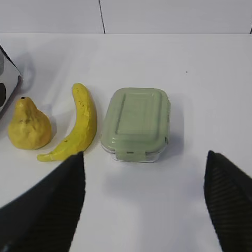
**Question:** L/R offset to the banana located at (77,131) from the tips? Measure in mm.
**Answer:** left: 106 mm

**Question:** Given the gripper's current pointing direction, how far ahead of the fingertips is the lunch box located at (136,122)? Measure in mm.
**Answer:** 270 mm

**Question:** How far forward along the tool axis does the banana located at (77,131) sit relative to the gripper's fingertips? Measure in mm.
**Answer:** 288 mm

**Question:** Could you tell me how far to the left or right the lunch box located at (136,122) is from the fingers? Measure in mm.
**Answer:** left: 8 mm

